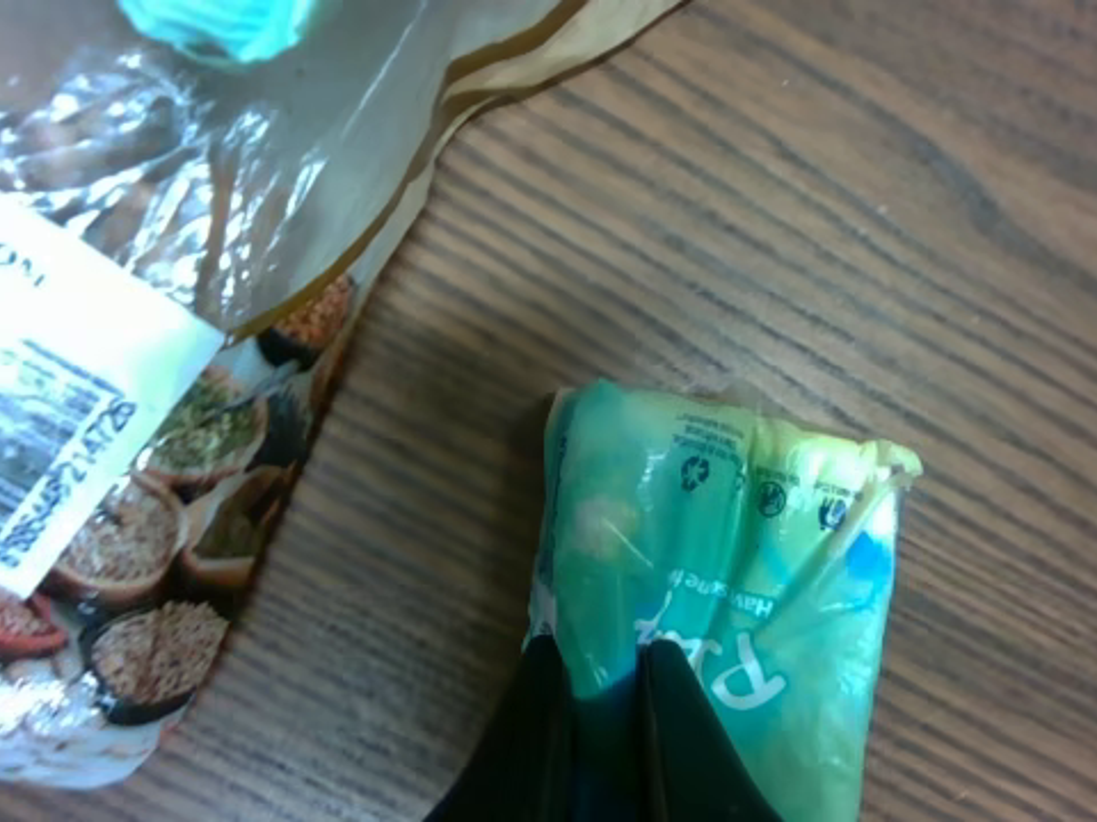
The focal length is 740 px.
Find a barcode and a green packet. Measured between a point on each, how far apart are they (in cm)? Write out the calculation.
Barcode: at (3, 423), depth ≈ 7.7 cm
Green packet: at (723, 510), depth ≈ 9.6 cm
Difference across the image ≈ 7.8 cm
Depth difference = 9.6 - 7.7 = 1.9 cm
Straight-line distance = √(difference across the image² + depth difference²) = √(7.8² + 1.9²) = 8.0 cm
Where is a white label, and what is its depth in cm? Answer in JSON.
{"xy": [58, 355], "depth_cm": 7.6}
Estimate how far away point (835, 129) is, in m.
0.121
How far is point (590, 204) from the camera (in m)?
0.117
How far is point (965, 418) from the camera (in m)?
0.121
